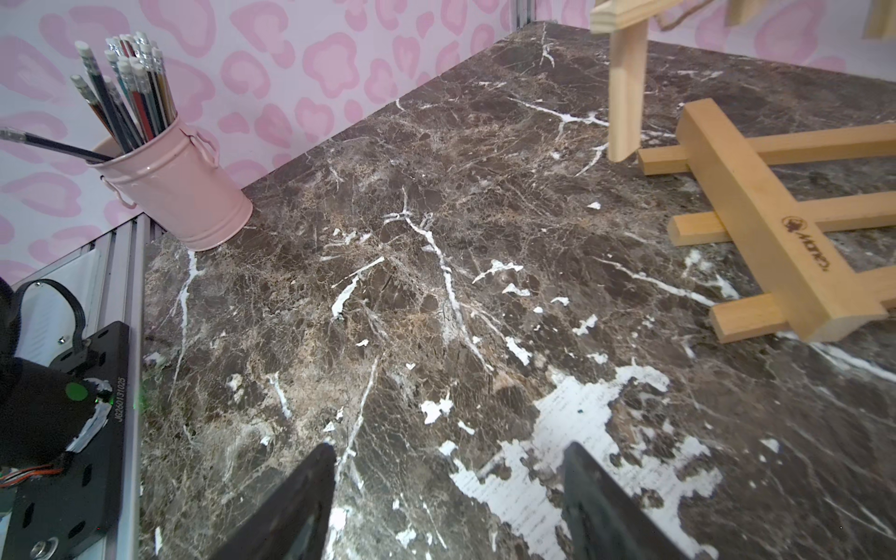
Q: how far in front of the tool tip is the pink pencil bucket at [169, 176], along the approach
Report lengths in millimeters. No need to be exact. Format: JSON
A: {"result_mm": 262}
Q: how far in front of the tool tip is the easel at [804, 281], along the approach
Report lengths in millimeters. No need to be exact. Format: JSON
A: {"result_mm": 85}
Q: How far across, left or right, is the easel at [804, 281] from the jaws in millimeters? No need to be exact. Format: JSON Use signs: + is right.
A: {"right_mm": 186}
